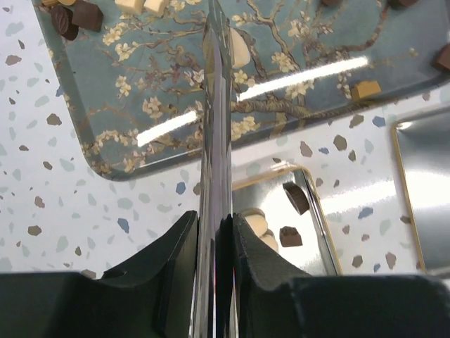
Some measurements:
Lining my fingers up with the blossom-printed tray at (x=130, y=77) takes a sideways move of 10.8 cm left.
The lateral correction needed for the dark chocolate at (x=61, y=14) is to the left.
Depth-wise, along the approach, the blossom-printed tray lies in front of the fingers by 21.9 cm.
